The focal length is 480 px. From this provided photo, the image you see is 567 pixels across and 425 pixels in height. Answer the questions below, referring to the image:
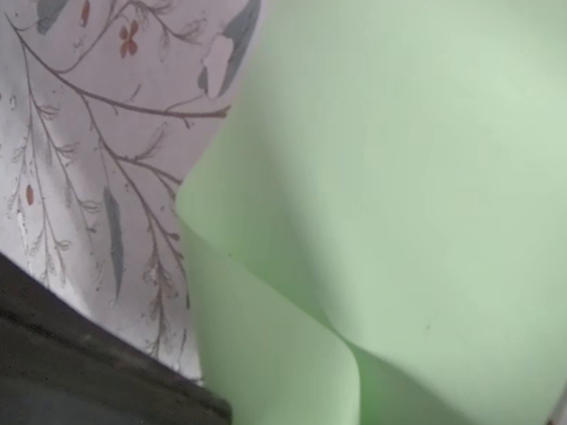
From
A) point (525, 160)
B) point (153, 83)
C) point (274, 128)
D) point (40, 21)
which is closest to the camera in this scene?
point (525, 160)

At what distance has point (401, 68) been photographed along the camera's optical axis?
0.093m

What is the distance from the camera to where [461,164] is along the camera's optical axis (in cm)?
8.4

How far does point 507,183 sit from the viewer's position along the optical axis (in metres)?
0.079

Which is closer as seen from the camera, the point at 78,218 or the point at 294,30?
the point at 294,30

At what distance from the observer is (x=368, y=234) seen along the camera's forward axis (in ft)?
0.322

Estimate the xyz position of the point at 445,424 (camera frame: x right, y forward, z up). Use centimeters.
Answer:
(3.0, 8.6, -3.6)

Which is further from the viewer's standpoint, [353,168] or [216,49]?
[216,49]

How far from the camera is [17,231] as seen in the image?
21.6 centimetres

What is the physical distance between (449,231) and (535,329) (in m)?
0.021

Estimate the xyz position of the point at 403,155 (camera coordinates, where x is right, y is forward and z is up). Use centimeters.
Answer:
(2.4, 9.3, 1.1)

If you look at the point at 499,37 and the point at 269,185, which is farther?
the point at 269,185

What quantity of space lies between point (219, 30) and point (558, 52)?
93mm

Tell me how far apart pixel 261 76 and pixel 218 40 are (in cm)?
2.2

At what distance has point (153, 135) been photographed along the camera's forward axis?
15.7 centimetres

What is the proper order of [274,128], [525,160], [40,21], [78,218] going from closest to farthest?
[525,160] → [274,128] → [78,218] → [40,21]

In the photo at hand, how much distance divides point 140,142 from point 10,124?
9.7 centimetres

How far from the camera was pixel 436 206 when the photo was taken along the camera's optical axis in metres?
0.088

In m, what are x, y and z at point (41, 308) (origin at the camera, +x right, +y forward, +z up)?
(-0.043, 0.097, -0.016)

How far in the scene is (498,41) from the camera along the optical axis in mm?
79

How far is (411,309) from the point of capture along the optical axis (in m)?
0.091

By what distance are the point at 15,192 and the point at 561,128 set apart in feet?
0.696
